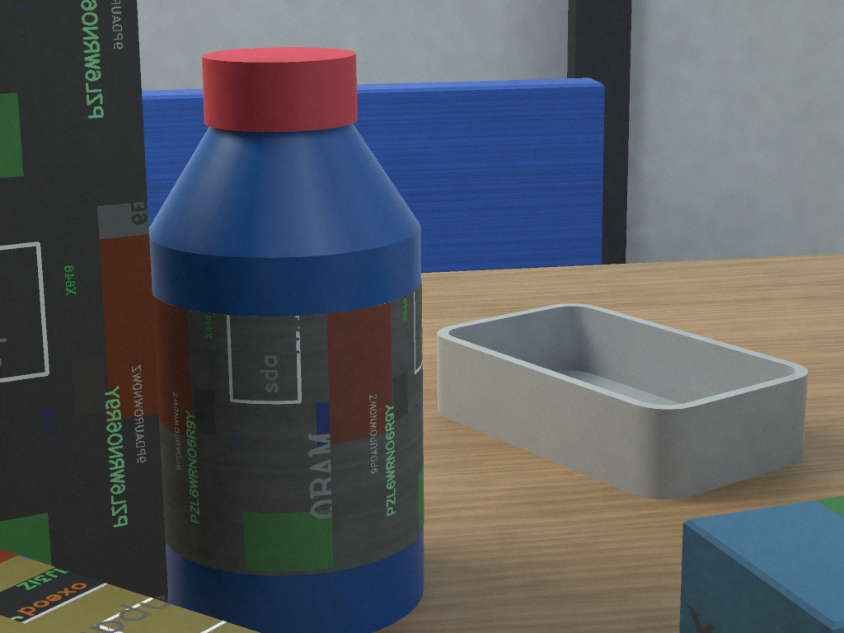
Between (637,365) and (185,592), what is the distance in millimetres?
185

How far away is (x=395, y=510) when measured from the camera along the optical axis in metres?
0.325

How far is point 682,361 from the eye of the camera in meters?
0.455

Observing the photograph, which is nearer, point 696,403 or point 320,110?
point 320,110

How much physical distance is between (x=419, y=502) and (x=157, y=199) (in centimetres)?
171.5

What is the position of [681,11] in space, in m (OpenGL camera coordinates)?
(0.434, 0.510, -2.742)

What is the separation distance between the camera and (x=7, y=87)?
0.247m

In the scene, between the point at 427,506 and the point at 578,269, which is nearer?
the point at 427,506

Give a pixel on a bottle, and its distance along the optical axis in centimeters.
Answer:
[289, 358], 30.6 centimeters

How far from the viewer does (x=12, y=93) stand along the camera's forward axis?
0.247 meters

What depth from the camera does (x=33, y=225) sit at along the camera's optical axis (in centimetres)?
25.3

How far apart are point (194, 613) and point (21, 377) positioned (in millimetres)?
79

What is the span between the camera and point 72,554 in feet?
0.881

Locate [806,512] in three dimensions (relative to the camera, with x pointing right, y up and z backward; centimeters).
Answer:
(6.7, -3.4, -28.3)

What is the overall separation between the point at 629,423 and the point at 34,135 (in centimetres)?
19.0

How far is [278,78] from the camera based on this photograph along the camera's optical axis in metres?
0.305

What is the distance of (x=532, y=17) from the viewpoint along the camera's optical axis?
2.759 metres

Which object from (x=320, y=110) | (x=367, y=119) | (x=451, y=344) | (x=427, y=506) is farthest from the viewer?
(x=367, y=119)
